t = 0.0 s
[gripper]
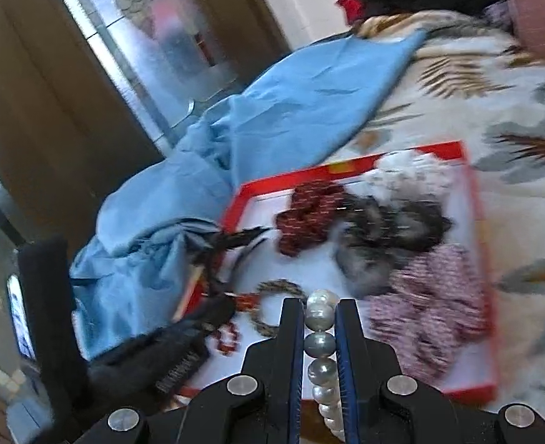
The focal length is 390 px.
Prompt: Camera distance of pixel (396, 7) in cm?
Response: 71.6 cm

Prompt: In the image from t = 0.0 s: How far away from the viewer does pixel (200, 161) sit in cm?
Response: 55.8 cm

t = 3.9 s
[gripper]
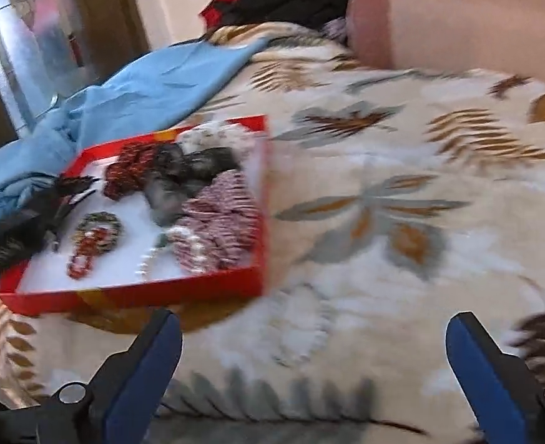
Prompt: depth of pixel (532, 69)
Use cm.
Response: 51.3 cm

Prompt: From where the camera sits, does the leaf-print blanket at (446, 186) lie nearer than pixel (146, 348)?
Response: No

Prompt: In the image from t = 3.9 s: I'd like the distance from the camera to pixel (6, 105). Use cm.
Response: 91.0 cm

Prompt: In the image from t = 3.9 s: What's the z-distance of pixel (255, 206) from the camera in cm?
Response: 32.1 cm

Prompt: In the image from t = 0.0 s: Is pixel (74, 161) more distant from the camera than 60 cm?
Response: Yes

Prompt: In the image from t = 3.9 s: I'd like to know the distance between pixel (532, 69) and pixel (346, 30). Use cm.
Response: 39.4 cm

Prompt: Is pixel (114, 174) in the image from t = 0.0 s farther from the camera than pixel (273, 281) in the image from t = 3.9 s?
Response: Yes

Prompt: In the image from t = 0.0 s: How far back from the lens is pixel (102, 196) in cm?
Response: 102.8 cm

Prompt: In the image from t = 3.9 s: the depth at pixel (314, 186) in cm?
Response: 38.0 cm

